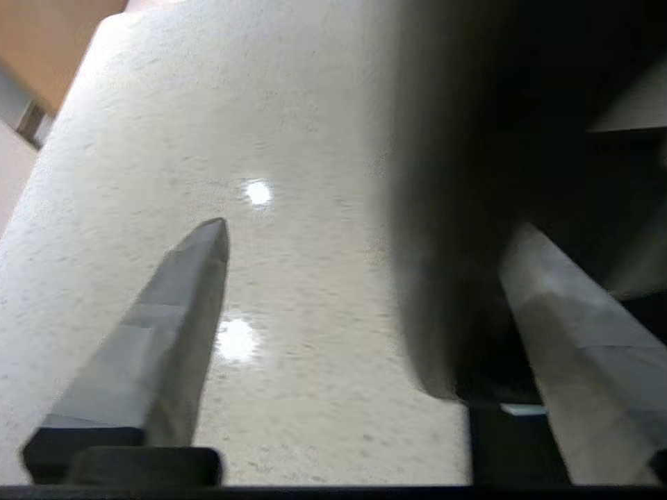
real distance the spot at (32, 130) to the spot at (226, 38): 181.9 centimeters
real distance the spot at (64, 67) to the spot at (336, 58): 193.3 centimeters
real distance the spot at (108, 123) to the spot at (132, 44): 10.8 centimeters
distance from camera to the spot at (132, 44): 43.9 centimeters
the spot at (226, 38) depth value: 40.8 centimeters
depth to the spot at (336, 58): 36.2 centimeters
